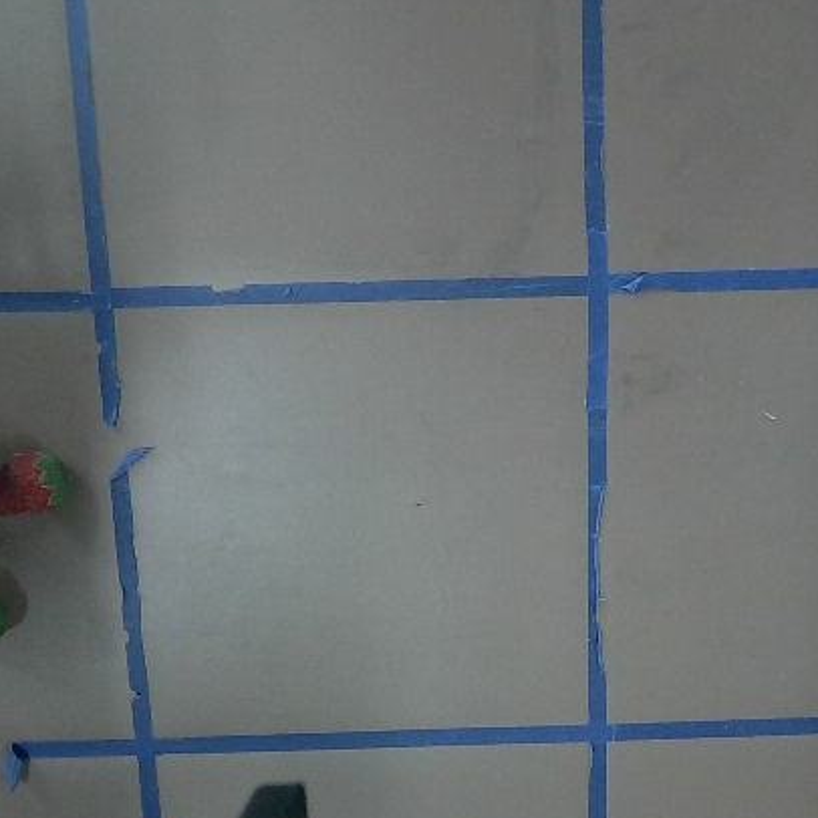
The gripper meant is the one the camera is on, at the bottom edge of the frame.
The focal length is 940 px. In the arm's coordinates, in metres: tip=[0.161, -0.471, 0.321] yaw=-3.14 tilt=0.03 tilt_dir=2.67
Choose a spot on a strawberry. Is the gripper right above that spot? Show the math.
Strawberry: at (33, 486)
Where the gripper would land: (531, 503)
Gap right in the picture ≈ -0.240 m
Gap up in the picture ≈ 0.019 m
Picture right, in the arm's axes = (cos(yaw), sin(yaw)) = (cos(-3.14), sin(-3.14)) = (-1.000, -0.002)
Picture up, in the arm's axes = (-sin(yaw), cos(yaw)) = (0.002, -1.000)
Move = gap right * picture right + gap up * picture up = -0.240 * (-1.000, -0.002) + 0.019 * (0.002, -1.000) = (0.240, -0.019) m
New position = tip + move = (0.161, -0.471) + (0.240, -0.019) = (0.401, -0.490) m
Distance to move = sqrt(0.240^2 + (-0.019)^2) = 0.241 m
Lined up (within 0.02 m)? 0.241 >= 0.02, so no
